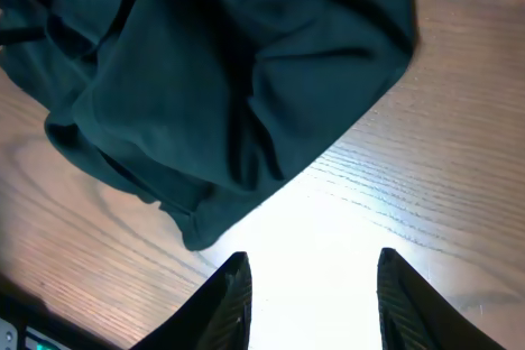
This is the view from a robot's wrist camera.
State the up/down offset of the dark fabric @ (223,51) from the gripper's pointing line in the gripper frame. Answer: Go 1.0 in up.
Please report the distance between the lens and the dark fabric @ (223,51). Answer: The camera is 9.9 in from the dark fabric @ (223,51).
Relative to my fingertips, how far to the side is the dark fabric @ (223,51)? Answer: Roughly 2.5 in to the left.
